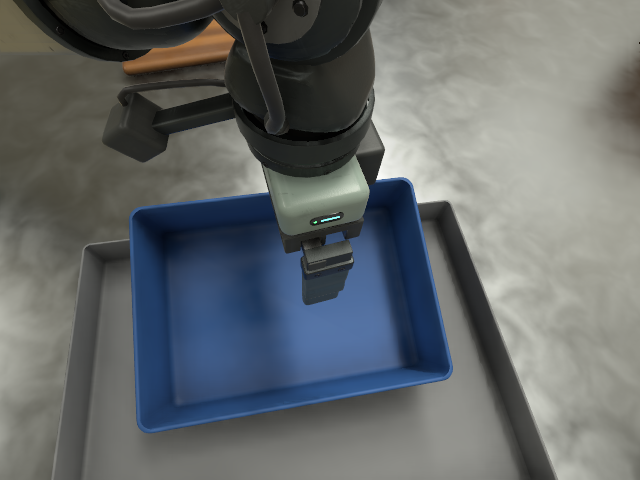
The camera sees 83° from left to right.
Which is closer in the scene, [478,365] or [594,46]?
[478,365]

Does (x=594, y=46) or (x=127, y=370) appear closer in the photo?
(x=127, y=370)

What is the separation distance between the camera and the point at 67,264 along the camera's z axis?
462 mm

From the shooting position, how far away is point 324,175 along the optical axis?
189mm

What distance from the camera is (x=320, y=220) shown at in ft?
0.637

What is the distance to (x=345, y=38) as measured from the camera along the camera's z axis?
0.117 m

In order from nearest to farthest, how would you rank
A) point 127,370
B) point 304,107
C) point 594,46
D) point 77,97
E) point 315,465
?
point 304,107
point 315,465
point 127,370
point 77,97
point 594,46

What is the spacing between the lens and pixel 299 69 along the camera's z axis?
0.440ft

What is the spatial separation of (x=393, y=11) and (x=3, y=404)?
2.860 ft

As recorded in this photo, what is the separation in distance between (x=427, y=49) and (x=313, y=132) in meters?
0.639

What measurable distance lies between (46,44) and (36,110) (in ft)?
1.741

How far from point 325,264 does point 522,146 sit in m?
0.516

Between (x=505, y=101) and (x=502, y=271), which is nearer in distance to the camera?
(x=502, y=271)

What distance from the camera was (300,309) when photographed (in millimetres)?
419

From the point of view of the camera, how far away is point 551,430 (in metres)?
0.398

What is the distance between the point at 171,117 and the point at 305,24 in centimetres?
10.0

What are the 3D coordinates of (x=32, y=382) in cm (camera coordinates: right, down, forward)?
(-31.5, 15.6, 39.9)

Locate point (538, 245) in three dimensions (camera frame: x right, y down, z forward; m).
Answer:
(0.302, 0.008, 0.503)

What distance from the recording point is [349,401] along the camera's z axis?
40.1 cm

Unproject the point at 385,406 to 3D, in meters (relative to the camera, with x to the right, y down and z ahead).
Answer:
(0.072, 0.183, 0.400)

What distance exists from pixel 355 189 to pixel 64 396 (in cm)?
35.6

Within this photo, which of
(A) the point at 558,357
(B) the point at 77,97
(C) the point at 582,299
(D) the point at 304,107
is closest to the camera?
(D) the point at 304,107

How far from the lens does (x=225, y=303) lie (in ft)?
1.360
